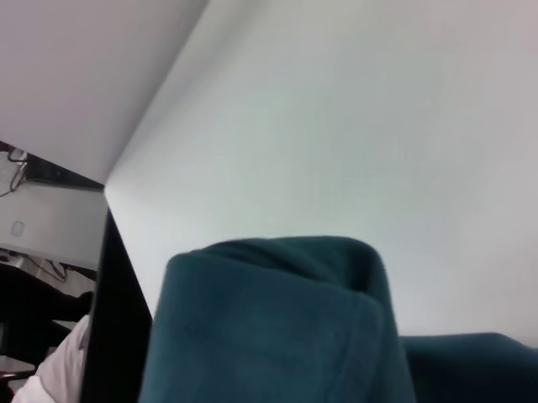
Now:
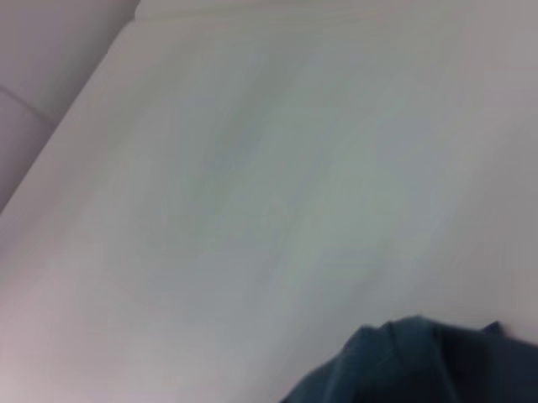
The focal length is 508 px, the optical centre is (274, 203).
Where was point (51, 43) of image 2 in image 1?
out of view
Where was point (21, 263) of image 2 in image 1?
[204, 108]
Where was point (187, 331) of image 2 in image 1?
[430, 215]
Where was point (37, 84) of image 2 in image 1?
out of view
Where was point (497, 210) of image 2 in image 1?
out of view
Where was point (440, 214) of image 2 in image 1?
out of view
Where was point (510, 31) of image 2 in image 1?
out of view
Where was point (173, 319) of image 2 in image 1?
[405, 196]
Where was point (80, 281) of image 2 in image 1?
[273, 134]
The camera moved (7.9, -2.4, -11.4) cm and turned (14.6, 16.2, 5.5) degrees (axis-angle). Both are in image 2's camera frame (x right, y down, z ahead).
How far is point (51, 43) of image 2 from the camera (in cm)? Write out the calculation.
Match in image 1: out of view, so can't triangulate
Depth by eye ≈ 80.0 cm
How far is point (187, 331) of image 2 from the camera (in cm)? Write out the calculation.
Match in image 1: (430, 215)
Lens distortion: small
With the camera's turn undone = (430, 215) rotated by (-14.6, -16.2, -5.5) degrees = (291, 337)
Disparity in x = 291 − 187 = 104 px
Pixels from centre = 291 − 274 = 17 px
Depth = (focal length × move right − pixels from centre × move ahead) ÷ disparity = (508 × 7.9 − 17 × (-11.4)) ÷ 104 = (4013.2 − (-193.8)) ÷ 104 = 4207 ÷ 104 = 40.5 cm
